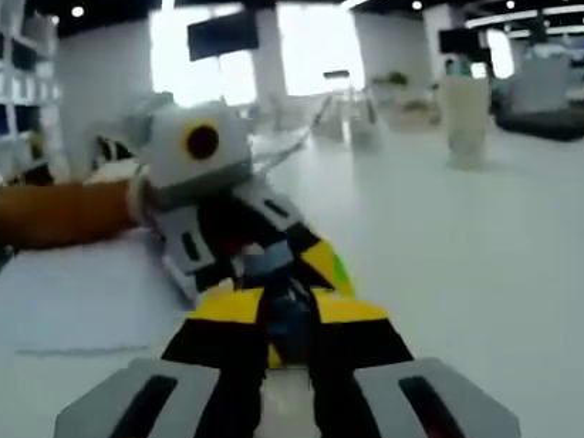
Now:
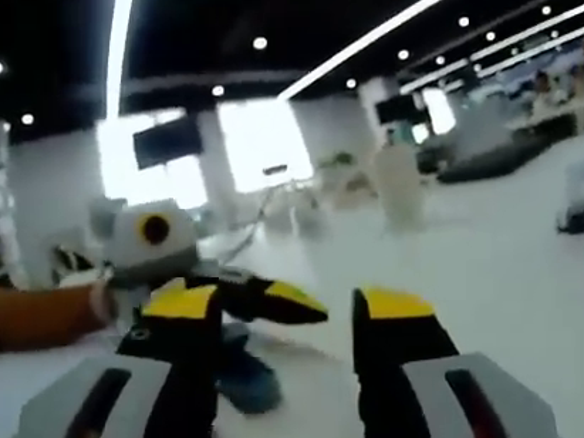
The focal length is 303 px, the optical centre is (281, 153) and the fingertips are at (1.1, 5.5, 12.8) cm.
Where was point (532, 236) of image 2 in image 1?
out of view
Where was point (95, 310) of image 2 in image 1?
[129, 210]
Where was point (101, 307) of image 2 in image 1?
[136, 208]
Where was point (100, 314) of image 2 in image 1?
[133, 215]
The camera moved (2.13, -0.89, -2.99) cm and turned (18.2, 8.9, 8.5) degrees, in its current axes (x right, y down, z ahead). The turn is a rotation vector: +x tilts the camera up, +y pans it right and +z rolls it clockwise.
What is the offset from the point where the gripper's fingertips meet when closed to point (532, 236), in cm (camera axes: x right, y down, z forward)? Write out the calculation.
In image 1: out of view, so can't triangulate
Estimated depth: about 21.8 cm
Right of the camera: about 25.1 cm
Down from the camera: about 8.4 cm
Offset = (right, down, depth) - fingertips = (25.1, 8.4, 21.8) - (1.1, 5.5, 12.8) = (24.0, 2.9, 9.0) cm
If I closed now, would that point be between the fingertips? no
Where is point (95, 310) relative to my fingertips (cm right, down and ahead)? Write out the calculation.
In image 1: (129, 210)
Lens distortion: too large to triangulate
Estimated depth: about 24.8 cm
Right of the camera: about -20.0 cm
Down from the camera: about 16.9 cm
Offset = (right, down, depth) - fingertips = (-20.0, 16.9, 24.8) - (1.1, 5.5, 12.8) = (-21.1, 11.4, 12.0) cm
If I closed now, would that point be between the fingertips? no
